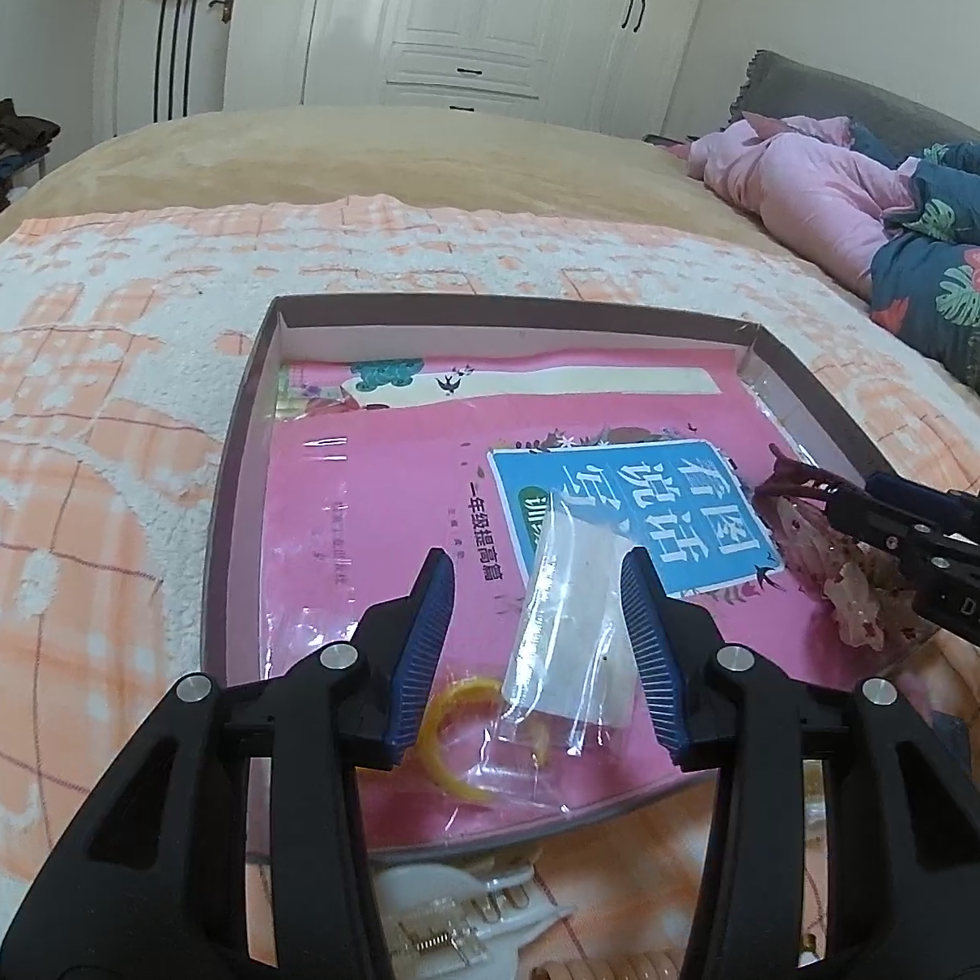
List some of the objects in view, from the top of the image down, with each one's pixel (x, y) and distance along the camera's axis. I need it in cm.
- gray shallow box: [351, 327]; 23.1 cm
- pink book: [386, 465]; 19.8 cm
- clear plastic bag: [569, 689]; 12.9 cm
- yellow hair tie: [461, 694]; 12.4 cm

